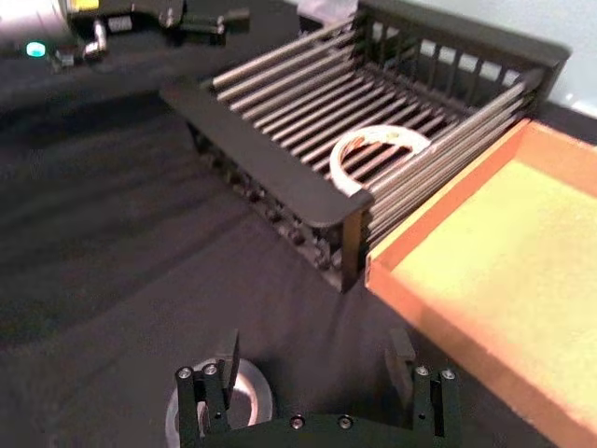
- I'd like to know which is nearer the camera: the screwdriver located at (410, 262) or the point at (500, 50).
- I don't see any screwdriver in this image.
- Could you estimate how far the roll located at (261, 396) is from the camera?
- Looks like 20.2 cm.
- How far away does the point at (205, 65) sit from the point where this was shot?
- 52.1 cm.
